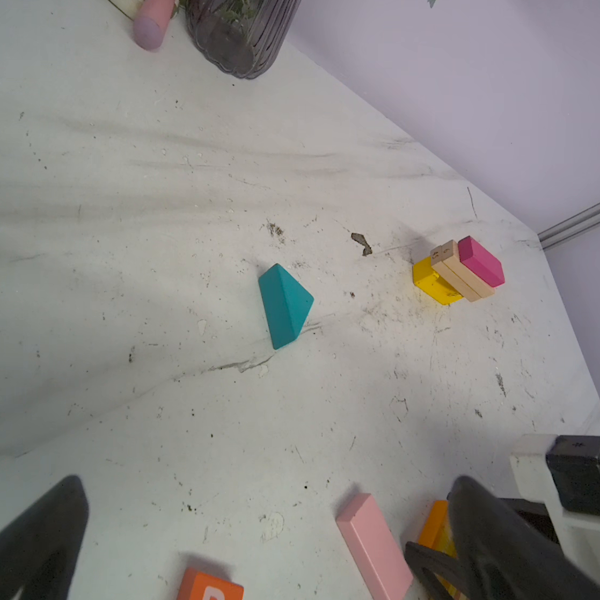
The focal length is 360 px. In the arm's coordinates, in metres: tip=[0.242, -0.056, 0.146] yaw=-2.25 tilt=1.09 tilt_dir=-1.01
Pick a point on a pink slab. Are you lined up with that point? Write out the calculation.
Pink slab: pixel (375, 550)
Where the gripper would land if it went straight down: (132, 512)
Error right in the image ≈ 0.163 m
Error up in the image ≈ -0.021 m
Image right, in the arm's axes = (cos(yaw), sin(yaw)) = (cos(-2.25), sin(-2.25)) = (-0.628, -0.778)
Image up, in the arm's axes = (-sin(yaw), cos(yaw)) = (0.778, -0.628)
Move = error right * image right + error up * image up = 0.163 * (-0.628, -0.778) + (-0.021) * (0.778, -0.628) = (-0.119, -0.114) m
New position = tip + move = (0.242, -0.056) + (-0.119, -0.114) = (0.123, -0.170) m
Distance to move = sqrt((-0.119)^2 + (-0.114)^2) = 0.165 m
Lined up (within 0.02 m)? 0.165 >= 0.02, so no
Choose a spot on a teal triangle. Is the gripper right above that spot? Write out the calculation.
Teal triangle: pixel (286, 298)
Where the gripper would land if it went straight down: (132, 512)
Error right in the image ≈ 0.082 m
Error up in the image ≈ 0.131 m
Image right, in the arm's axes = (cos(yaw), sin(yaw)) = (cos(-2.25), sin(-2.25)) = (-0.628, -0.778)
Image up, in the arm's axes = (-sin(yaw), cos(yaw)) = (0.778, -0.628)
Move = error right * image right + error up * image up = 0.082 * (-0.628, -0.778) + 0.131 * (0.778, -0.628) = (0.050, -0.146) m
New position = tip + move = (0.242, -0.056) + (0.050, -0.146) = (0.292, -0.202) m
Distance to move = sqrt(0.050^2 + (-0.146)^2) = 0.154 m
Lined up (within 0.02 m)? 0.154 >= 0.02, so no
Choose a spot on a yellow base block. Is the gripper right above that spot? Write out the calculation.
Yellow base block: pixel (429, 282)
Where the gripper would land if it went straight down: (132, 512)
Error right in the image ≈ 0.300 m
Error up in the image ≈ 0.223 m
Image right, in the arm's axes = (cos(yaw), sin(yaw)) = (cos(-2.25), sin(-2.25)) = (-0.628, -0.778)
Image up, in the arm's axes = (-sin(yaw), cos(yaw)) = (0.778, -0.628)
Move = error right * image right + error up * image up = 0.300 * (-0.628, -0.778) + 0.223 * (0.778, -0.628) = (-0.015, -0.373) m
New position = tip + move = (0.242, -0.056) + (-0.015, -0.373) = (0.227, -0.429) m
Distance to move = sqrt((-0.015)^2 + (-0.373)^2) = 0.373 m
Lined up (within 0.02 m)? 0.373 >= 0.02, so no
